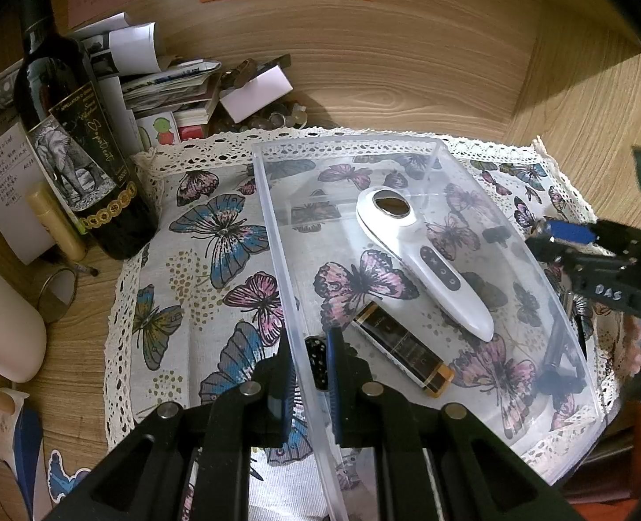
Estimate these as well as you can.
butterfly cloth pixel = <208, 256>
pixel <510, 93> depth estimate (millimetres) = 331
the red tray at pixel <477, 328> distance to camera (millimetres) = not in the image
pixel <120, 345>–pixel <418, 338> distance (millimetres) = 222
